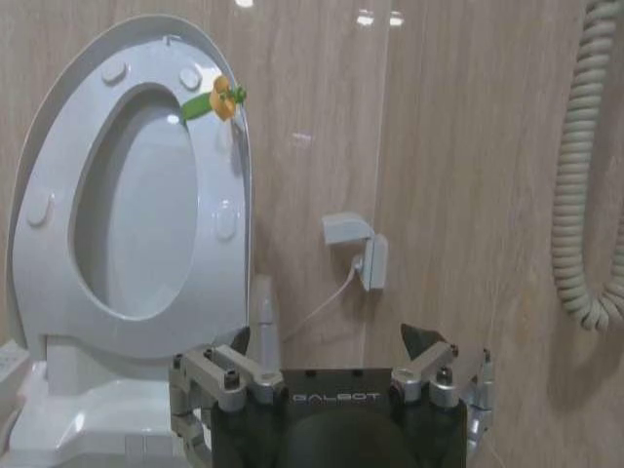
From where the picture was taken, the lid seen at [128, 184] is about 56.6cm away.
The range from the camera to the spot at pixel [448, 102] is 49.3cm.
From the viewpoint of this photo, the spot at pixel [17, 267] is 47.5cm away.
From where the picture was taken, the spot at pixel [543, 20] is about 30.6cm away.
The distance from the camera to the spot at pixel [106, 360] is 53.8cm.
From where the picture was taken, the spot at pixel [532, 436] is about 28.4cm away.
